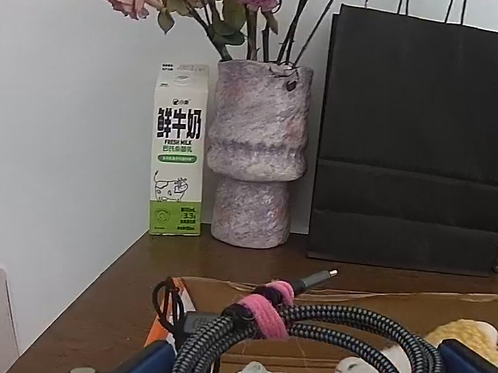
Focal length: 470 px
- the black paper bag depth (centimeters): 55.5
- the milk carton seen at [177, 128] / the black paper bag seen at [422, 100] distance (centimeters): 31.6
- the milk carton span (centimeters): 23.1
